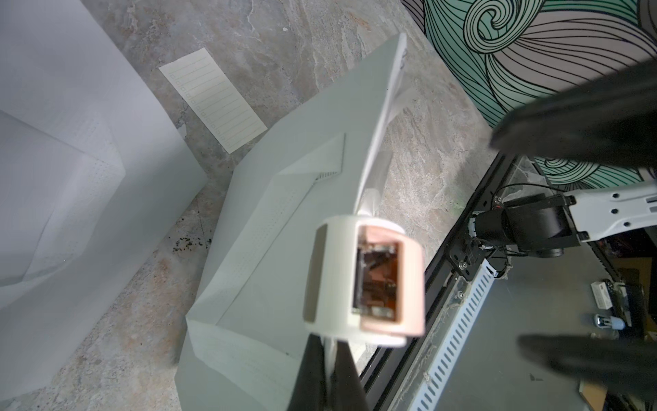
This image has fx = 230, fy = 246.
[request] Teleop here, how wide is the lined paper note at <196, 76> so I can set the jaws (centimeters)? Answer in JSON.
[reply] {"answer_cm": 6.6}
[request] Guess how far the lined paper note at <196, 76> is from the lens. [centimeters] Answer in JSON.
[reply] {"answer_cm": 32.2}
